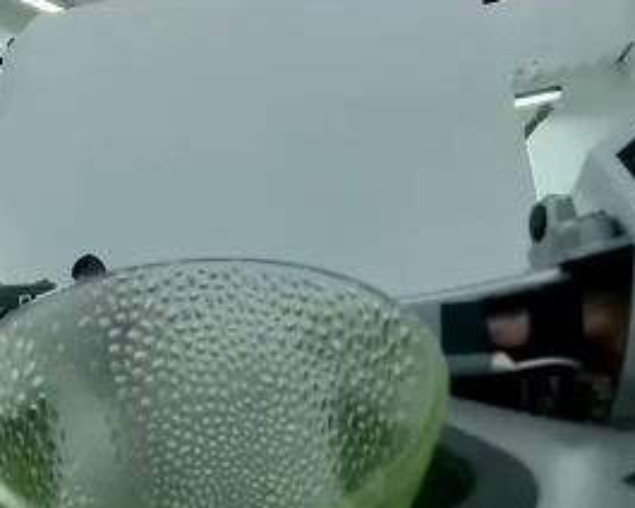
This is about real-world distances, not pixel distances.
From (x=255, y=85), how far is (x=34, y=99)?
222.0cm

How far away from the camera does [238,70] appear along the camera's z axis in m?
1.608

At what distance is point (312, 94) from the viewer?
4.930 feet

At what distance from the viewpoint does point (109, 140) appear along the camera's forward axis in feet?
6.277

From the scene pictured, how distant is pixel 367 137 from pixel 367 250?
0.442 meters

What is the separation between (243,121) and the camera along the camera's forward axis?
5.288 ft

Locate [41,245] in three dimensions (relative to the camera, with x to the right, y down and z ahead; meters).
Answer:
(-2.036, -0.018, 2.193)

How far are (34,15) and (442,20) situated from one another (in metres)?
6.300

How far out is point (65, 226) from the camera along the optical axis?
207.1 cm

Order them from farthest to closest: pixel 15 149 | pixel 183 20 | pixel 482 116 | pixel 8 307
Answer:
pixel 15 149 > pixel 183 20 > pixel 8 307 > pixel 482 116

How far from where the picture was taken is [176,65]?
1.732 metres

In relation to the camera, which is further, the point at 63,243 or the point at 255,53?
the point at 63,243

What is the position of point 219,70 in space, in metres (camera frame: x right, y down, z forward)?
(-0.452, -0.929, 1.641)

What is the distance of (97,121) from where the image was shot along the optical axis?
6.421ft

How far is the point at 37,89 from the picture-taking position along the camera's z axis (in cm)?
223.3

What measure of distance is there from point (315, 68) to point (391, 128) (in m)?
0.434

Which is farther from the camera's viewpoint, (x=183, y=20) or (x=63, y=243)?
(x=63, y=243)
